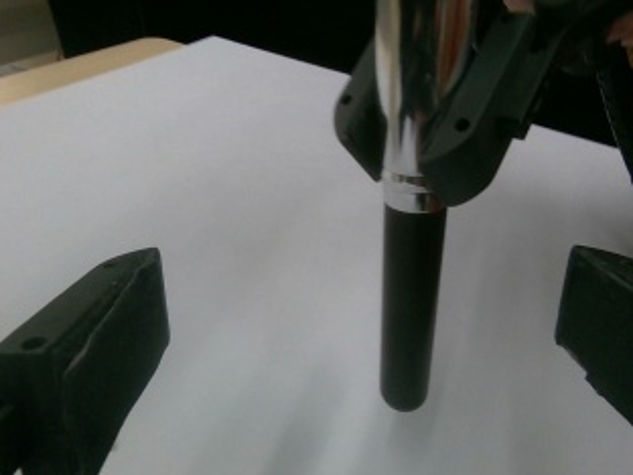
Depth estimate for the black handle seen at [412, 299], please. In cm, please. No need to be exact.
12 cm

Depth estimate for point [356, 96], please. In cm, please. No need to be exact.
11 cm

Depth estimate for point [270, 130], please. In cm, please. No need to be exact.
39 cm

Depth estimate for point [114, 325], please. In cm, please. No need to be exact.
7 cm

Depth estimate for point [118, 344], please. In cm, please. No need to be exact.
7 cm

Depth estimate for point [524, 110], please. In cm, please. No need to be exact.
10 cm

